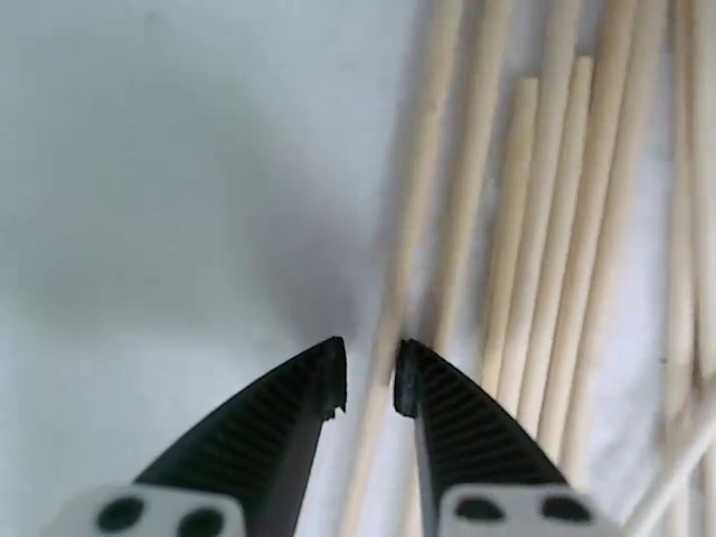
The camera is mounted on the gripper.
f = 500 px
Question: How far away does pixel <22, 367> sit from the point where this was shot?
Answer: Relative to the camera, pixel <22, 367> sits at a depth of 14.4 cm.

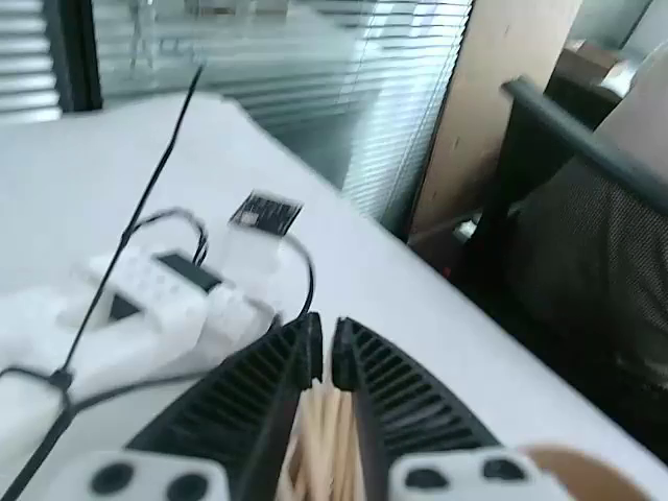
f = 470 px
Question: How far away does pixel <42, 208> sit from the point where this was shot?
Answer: Relative to the camera, pixel <42, 208> sits at a depth of 44.1 cm.

